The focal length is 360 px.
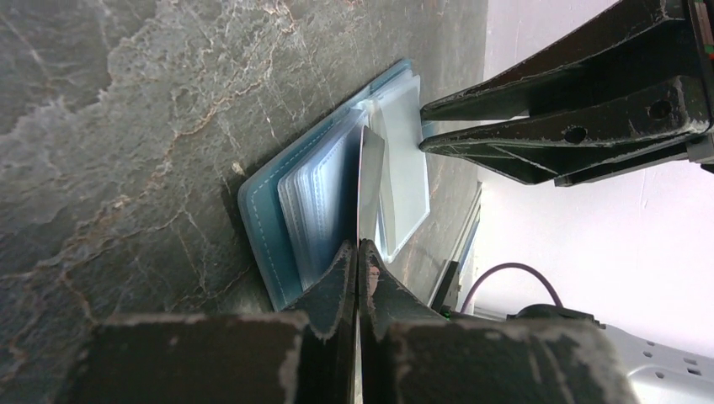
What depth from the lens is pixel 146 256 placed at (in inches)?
3.43

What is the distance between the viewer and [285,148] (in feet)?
0.404

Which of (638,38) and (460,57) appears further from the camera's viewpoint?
(460,57)

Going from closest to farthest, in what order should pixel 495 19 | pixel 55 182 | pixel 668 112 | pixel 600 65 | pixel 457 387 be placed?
pixel 457 387 < pixel 55 182 < pixel 668 112 < pixel 600 65 < pixel 495 19

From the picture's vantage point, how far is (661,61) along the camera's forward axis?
0.522 feet

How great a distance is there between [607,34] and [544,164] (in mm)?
71

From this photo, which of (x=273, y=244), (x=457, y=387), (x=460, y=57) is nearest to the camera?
(x=457, y=387)

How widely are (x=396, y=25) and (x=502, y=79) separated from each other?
0.066 m

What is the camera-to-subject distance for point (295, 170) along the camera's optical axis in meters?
0.115

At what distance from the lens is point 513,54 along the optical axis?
503 mm

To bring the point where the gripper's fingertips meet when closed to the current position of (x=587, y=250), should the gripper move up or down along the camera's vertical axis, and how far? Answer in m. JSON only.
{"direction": "down", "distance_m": 0.059}

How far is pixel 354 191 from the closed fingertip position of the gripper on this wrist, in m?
0.023

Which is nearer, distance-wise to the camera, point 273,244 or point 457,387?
point 457,387

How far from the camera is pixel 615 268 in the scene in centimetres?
58.4

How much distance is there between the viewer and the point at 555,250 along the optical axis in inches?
24.26

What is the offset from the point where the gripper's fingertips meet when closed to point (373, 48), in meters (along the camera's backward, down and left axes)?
(-0.033, -0.096, -0.007)

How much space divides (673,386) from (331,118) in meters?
0.339

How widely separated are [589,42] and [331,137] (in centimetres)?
13.3

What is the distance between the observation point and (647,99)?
0.492ft

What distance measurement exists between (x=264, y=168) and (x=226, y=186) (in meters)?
0.013

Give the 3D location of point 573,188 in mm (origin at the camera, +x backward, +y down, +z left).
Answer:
(-558, -22, -325)

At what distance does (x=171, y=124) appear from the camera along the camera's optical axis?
88 mm

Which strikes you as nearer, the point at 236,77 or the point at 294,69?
the point at 236,77

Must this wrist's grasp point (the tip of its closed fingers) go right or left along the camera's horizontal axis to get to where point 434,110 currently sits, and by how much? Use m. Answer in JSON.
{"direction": "right", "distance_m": 0.044}

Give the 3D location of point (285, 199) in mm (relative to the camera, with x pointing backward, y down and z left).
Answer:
(-115, -1, 24)

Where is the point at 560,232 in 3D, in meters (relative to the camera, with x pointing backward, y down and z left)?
(-0.598, 0.049, -0.326)

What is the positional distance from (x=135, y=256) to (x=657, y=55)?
21.4 cm
